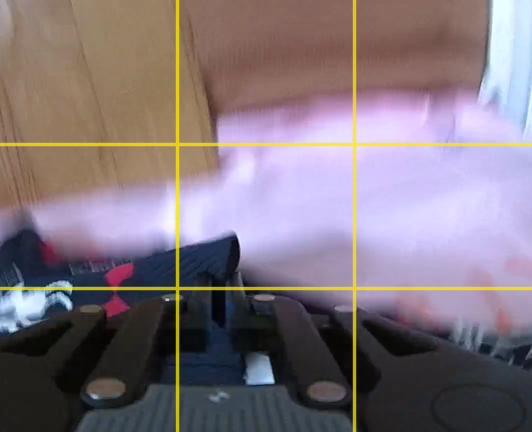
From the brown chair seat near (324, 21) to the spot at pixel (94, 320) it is 306 mm.
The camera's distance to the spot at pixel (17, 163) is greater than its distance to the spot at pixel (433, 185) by 46 mm.
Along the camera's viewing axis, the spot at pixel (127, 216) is 306 mm out.
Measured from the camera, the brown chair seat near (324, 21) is 297 mm away.
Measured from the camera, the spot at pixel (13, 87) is 278 mm away.
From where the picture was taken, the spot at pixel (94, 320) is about 81 mm away.
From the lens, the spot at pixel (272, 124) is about 339 mm away.
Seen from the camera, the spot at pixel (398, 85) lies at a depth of 339 mm.
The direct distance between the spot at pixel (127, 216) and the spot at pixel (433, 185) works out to 252 mm.
